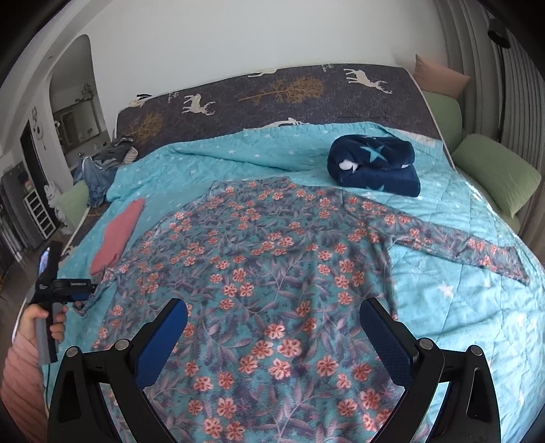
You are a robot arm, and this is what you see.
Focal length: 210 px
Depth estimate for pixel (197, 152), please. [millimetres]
Roughly 820 mm.
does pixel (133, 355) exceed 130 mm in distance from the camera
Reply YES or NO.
NO
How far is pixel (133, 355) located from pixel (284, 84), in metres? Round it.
Roughly 1.21 m in a straight line.
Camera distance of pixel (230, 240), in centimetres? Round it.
Its depth is about 33 cm.
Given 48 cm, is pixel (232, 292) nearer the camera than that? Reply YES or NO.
YES
